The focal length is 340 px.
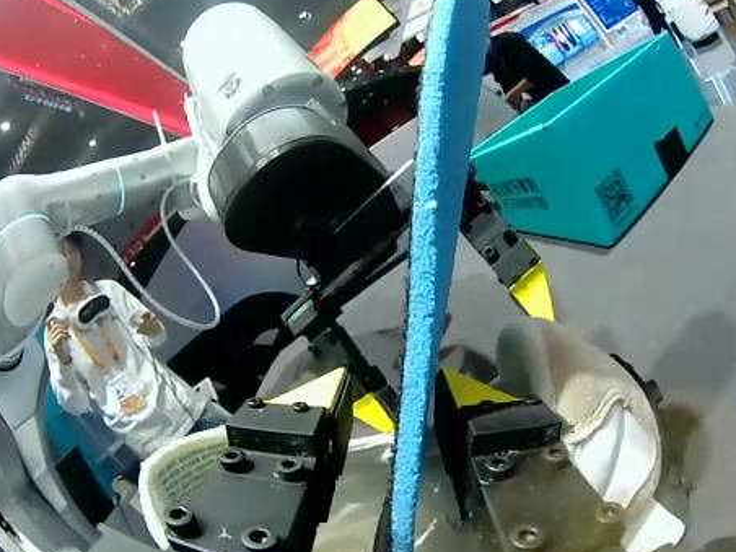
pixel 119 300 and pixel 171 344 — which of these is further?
pixel 171 344

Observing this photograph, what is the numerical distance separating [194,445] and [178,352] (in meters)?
2.853

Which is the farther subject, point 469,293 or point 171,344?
point 171,344

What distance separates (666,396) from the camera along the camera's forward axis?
12.9cm

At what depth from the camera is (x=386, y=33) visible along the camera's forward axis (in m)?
5.908

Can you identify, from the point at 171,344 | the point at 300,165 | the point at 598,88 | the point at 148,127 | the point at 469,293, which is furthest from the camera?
the point at 148,127

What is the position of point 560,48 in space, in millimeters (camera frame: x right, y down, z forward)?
(4085, -4832, 5352)

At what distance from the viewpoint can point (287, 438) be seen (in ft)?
0.252

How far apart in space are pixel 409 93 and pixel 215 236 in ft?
6.212

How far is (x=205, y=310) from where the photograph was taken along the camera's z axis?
8.415 ft

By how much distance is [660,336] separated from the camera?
163 mm

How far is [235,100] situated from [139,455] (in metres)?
1.254

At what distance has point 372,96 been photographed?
2.354 metres

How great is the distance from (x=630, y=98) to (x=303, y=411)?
399 millimetres

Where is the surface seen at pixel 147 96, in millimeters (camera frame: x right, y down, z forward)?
(-4023, -3043, 4628)

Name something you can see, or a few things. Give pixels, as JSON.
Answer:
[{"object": "black insole", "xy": [443, 165]}]

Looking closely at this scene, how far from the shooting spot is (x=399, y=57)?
6199 mm

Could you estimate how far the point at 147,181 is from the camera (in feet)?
1.722
